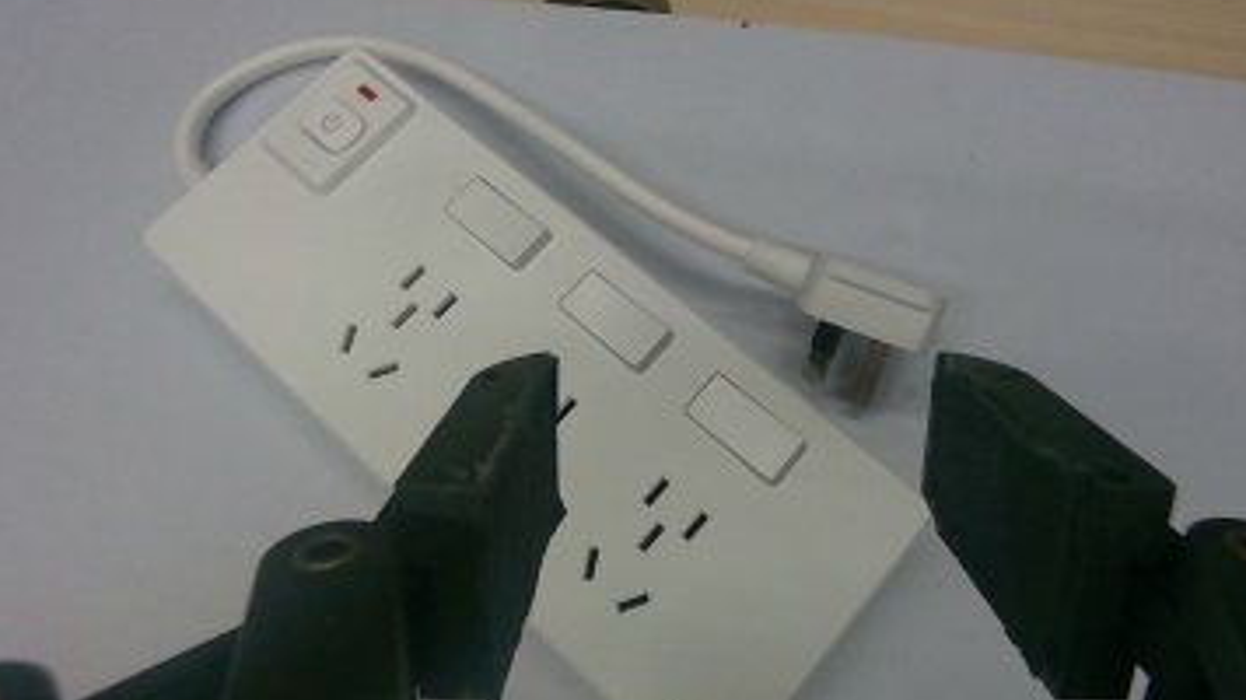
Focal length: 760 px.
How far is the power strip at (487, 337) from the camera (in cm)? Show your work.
Actual size ≈ 20.7 cm
Edges: (266, 128), (820, 653)
Size in pixels = √((820 - 266)² + (653 - 128)²) = 763 px
Depth = focal length · actual size / size in pixels = 760 · 20.7 / 763 = 20.6 cm
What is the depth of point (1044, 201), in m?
0.232
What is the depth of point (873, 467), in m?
0.187
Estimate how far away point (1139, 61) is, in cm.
27.0
